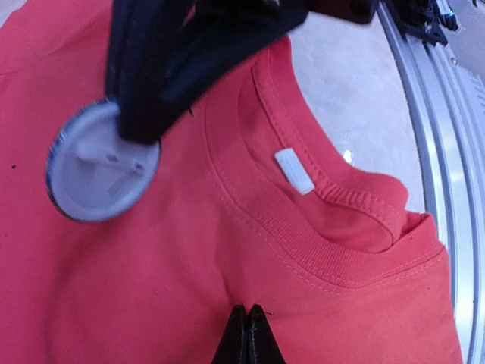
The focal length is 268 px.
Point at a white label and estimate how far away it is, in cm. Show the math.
Location: (294, 171)
Edges: (281, 150), (307, 193)
Apparent span = sqrt((307 - 281)**2 + (193 - 150)**2) = 50 px
Real span ~ 2.7 cm
Distance = focal length * real span / apparent span = 268 * 2.7 / 50 = 14.5 cm
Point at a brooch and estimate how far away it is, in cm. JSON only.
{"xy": [91, 174], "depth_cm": 7.3}
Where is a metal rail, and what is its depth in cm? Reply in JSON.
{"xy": [447, 152], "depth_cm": 16.5}
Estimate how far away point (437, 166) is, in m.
0.16
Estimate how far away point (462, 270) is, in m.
0.13
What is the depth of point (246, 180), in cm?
13.7
